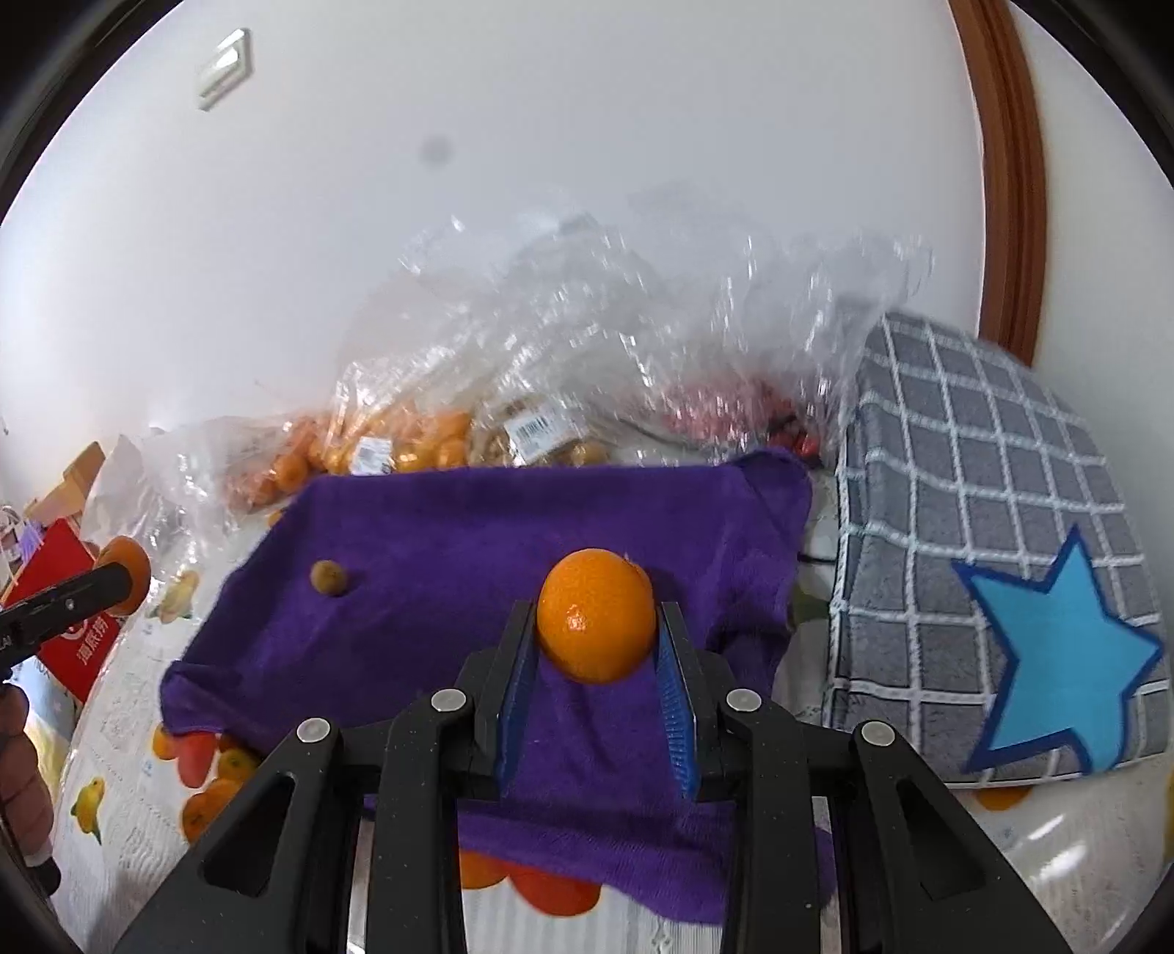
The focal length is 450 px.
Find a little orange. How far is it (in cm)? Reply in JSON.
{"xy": [596, 607], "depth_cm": 10.3}
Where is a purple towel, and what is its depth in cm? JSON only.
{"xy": [438, 555], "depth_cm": 27.9}
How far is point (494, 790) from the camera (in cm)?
6.4
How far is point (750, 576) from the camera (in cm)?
17.7
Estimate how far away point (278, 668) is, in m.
0.217
